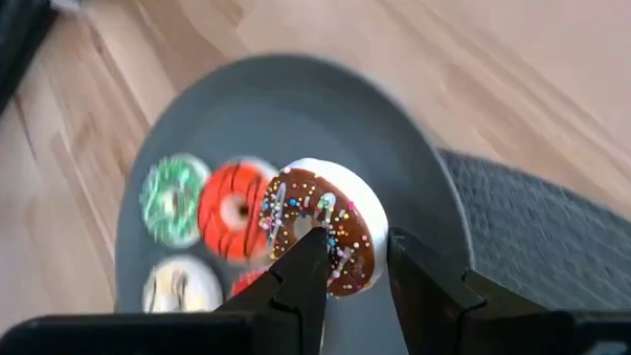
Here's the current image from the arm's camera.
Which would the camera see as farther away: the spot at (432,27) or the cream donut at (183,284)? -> The cream donut at (183,284), it's more distant.
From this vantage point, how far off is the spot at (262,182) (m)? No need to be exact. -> It's roughly 0.15 meters from the lens.
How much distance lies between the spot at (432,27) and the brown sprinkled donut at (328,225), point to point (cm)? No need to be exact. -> approx 10 centimeters
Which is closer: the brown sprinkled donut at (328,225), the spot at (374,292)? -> The brown sprinkled donut at (328,225) is closer.
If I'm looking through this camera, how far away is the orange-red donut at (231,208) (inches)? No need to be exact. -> 6 inches, roughly.
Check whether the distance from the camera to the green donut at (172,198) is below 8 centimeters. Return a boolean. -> false
